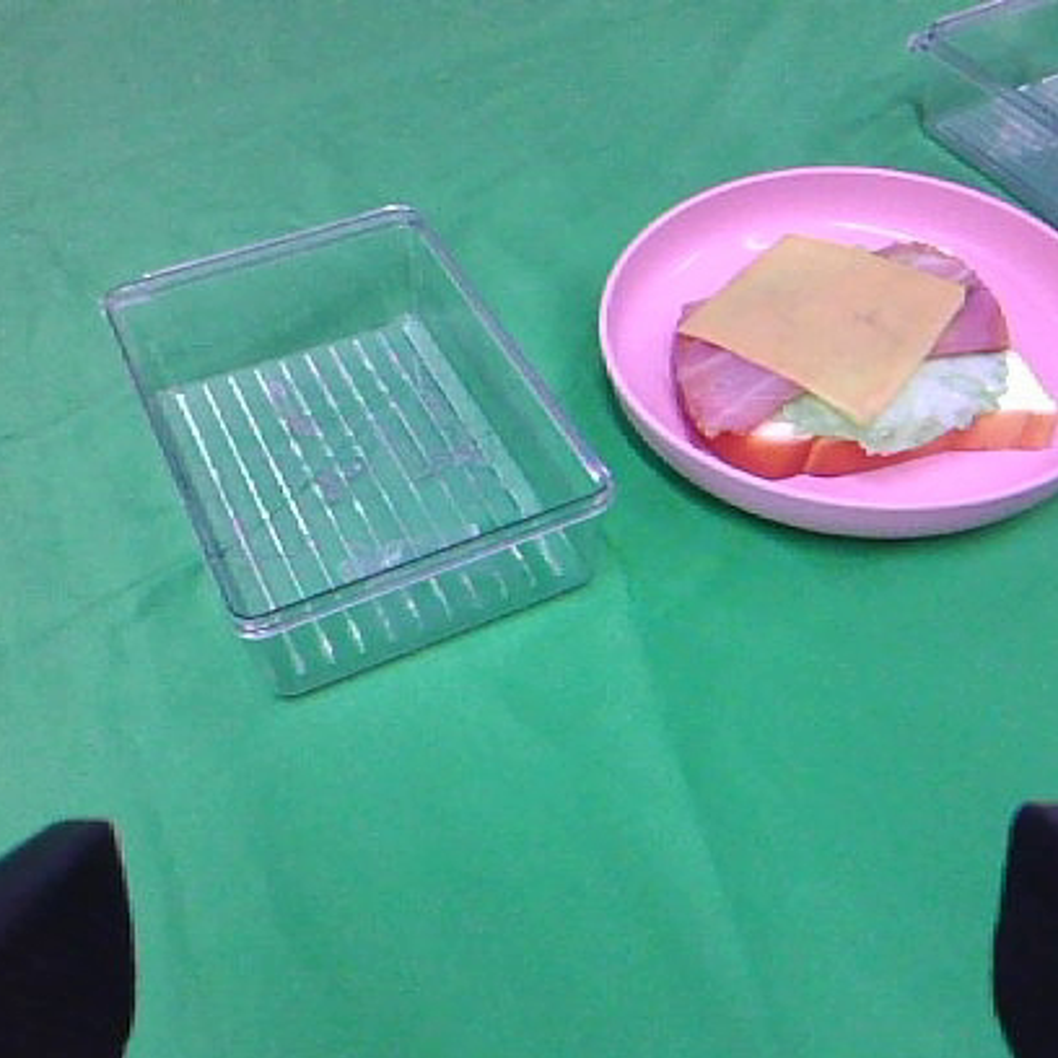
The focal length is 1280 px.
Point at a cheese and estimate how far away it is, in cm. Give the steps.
Pixel: (833, 317)
Edge pixels: (744, 269), (922, 360)
Span in the image = √((922 - 744)² + (360 - 269)²) = 200 px
Physical span ≈ 8.4 cm
Depth = focal length · physical span / span in the image = 1280 · 8.4 / 200 = 53.8 cm
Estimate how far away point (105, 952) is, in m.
0.113
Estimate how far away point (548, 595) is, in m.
0.454
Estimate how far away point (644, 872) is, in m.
0.388
